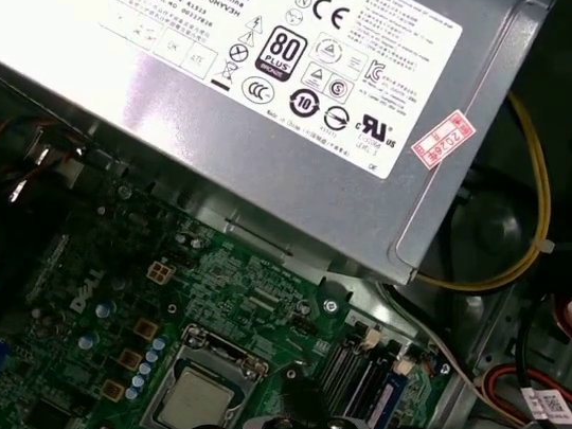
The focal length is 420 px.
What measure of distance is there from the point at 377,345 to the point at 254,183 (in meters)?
0.160

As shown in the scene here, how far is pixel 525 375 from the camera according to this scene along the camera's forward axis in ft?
0.579

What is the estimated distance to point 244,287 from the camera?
0.773ft

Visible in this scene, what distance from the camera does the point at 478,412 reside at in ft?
0.802

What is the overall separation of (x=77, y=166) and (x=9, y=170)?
3.2cm

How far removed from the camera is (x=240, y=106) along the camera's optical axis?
9.9 cm

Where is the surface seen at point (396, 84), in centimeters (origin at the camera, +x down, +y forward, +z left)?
(-3.1, 10.2, -2.6)

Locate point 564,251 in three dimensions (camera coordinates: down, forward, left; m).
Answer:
(0.021, 0.232, -0.154)

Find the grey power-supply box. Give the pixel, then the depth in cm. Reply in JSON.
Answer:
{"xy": [289, 107], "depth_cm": 10.0}

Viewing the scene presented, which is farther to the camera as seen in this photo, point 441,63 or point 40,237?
point 40,237

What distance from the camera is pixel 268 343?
233 millimetres

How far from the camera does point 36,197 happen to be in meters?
0.203

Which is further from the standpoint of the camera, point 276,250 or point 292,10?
point 276,250

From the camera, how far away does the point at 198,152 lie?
0.098 metres

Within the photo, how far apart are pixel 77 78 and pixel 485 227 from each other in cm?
23.8

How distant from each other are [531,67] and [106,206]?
0.211m

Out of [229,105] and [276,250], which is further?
[276,250]

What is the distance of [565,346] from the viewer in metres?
0.245
